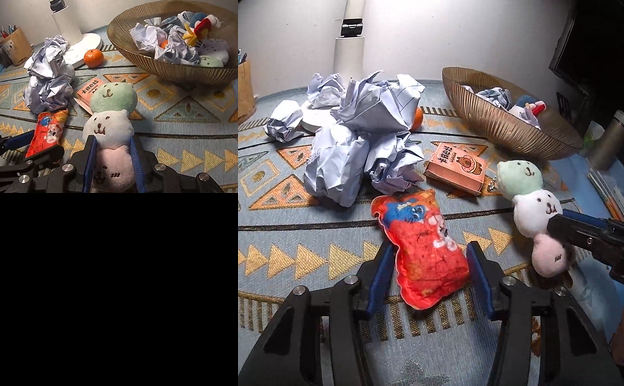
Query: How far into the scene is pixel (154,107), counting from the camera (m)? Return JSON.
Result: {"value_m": 0.189}
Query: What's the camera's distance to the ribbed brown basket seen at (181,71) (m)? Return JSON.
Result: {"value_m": 0.133}
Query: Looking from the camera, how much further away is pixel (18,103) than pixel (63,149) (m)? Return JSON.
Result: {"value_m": 0.115}
